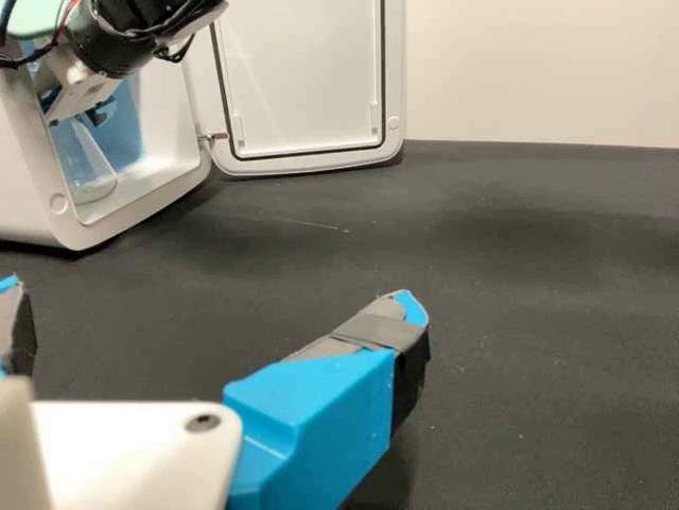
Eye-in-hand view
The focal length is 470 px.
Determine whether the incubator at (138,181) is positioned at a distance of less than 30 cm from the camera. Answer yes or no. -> No.
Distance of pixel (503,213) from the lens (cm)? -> 50.7
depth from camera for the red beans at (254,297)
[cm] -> No red beans in view.
